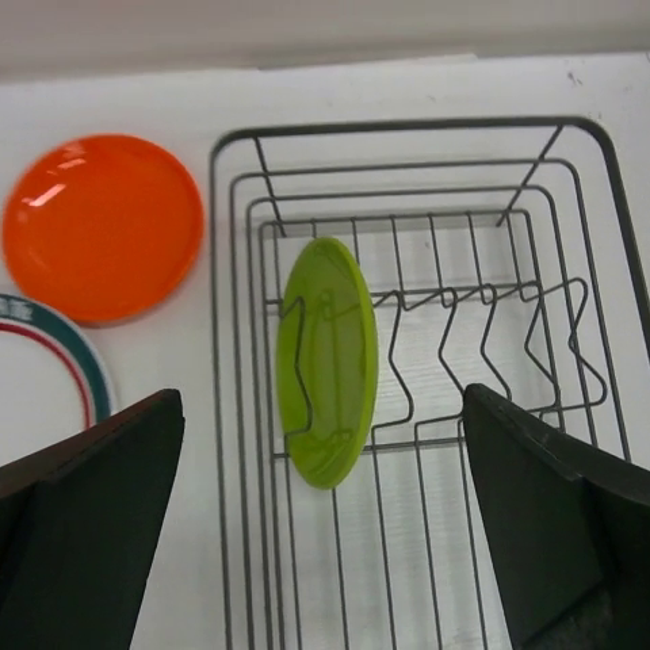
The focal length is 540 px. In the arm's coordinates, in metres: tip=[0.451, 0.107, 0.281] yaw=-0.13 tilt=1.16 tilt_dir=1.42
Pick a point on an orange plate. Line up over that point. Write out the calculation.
Orange plate: at (102, 222)
Where the gripper would land: (319, 443)
Offset right in the image ~ -0.168 m
Offset up in the image ~ 0.173 m
Image right, in the arm's axes = (cos(yaw), sin(yaw)) = (cos(-0.13), sin(-0.13)) = (0.992, -0.130)
Image up, in the arm's axes = (-sin(yaw), cos(yaw)) = (0.130, 0.992)
Move = offset right * image right + offset up * image up = -0.168 * (0.992, -0.130) + 0.173 * (0.130, 0.992) = (-0.144, 0.193) m
Target = tip + move = (0.451, 0.107) + (-0.144, 0.193) = (0.307, 0.300) m
Length of the move = sqrt((-0.144)**2 + 0.193**2) = 0.241 m
Lined up already (within 0.02 m)? 0.241 >= 0.02, so no
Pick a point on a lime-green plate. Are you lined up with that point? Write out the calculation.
Lime-green plate: at (328, 332)
Where the gripper would land: (319, 443)
Offset right in the image ~ 0.005 m
Offset up in the image ~ 0.059 m
Image right, in the arm's axes = (cos(yaw), sin(yaw)) = (cos(-0.13), sin(-0.13)) = (0.992, -0.130)
Image up, in the arm's axes = (-sin(yaw), cos(yaw)) = (0.130, 0.992)
Move = offset right * image right + offset up * image up = 0.005 * (0.992, -0.130) + 0.059 * (0.130, 0.992) = (0.013, 0.058) m
Target = tip + move = (0.451, 0.107) + (0.013, 0.058) = (0.464, 0.165) m
Length of the move = sqrt(0.013**2 + 0.058**2) = 0.059 m
Lined up (within 0.02 m)? 0.059 >= 0.02, so no
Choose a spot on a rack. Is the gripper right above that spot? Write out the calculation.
Rack: at (475, 224)
Where the gripper would land: (319, 443)
Offset right in the image ~ 0.127 m
Offset up in the image ~ 0.179 m
Image right, in the arm's axes = (cos(yaw), sin(yaw)) = (cos(-0.13), sin(-0.13)) = (0.992, -0.130)
Image up, in the arm's axes = (-sin(yaw), cos(yaw)) = (0.130, 0.992)
Move = offset right * image right + offset up * image up = 0.127 * (0.992, -0.130) + 0.179 * (0.130, 0.992) = (0.149, 0.161) m
Target = tip + move = (0.451, 0.107) + (0.149, 0.161) = (0.600, 0.268) m
Length of the move = sqrt(0.149**2 + 0.161**2) = 0.219 m
Lined up (within 0.02 m)? 0.219 >= 0.02, so no
